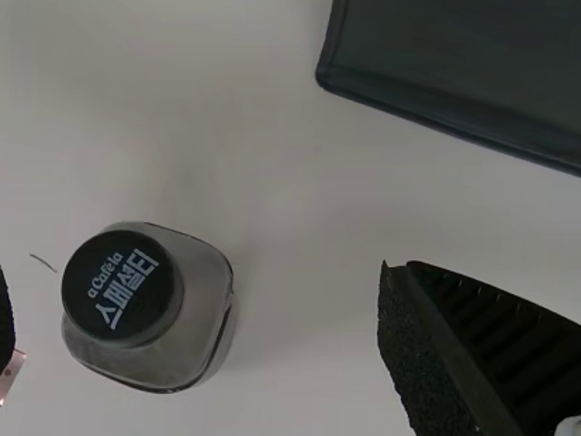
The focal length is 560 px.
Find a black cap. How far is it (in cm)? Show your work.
Location: (123, 287)
Endpoints: (62, 288), (182, 288)
Apparent size = 182 - 62 = 120 px
Real size ≈ 4.0 cm
Depth = focal length × real size / apparent size = 560 × 4.0 / 120 = 18.7 cm
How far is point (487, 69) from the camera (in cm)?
29.5
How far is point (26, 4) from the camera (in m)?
0.41
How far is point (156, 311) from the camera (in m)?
0.18
